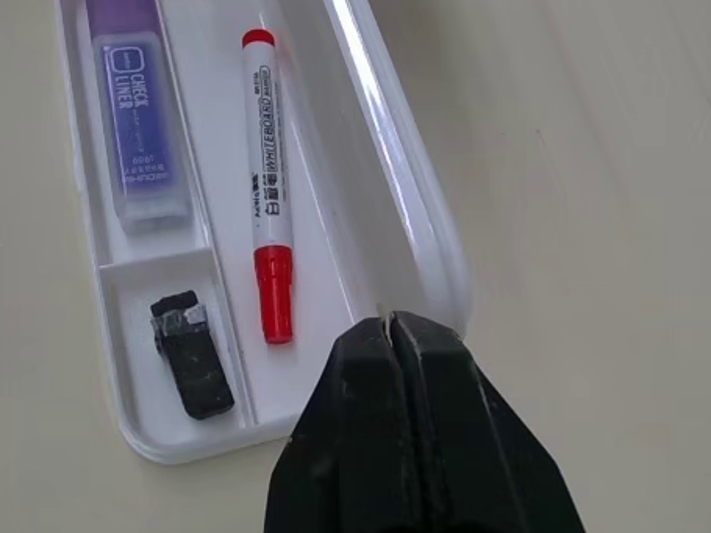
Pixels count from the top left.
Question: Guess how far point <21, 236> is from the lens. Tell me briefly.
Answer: Relative to the camera, point <21, 236> sits at a depth of 20.8 cm.

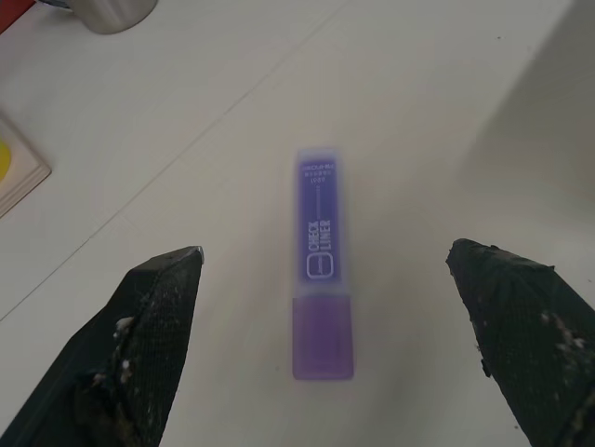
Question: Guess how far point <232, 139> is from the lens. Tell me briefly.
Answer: Relative to the camera, point <232, 139> sits at a depth of 23.8 cm.

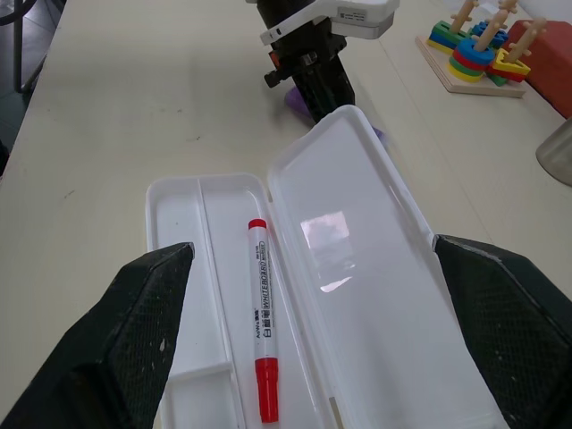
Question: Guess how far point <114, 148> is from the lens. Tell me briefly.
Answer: Relative to the camera, point <114, 148> sits at a depth of 28.3 cm.

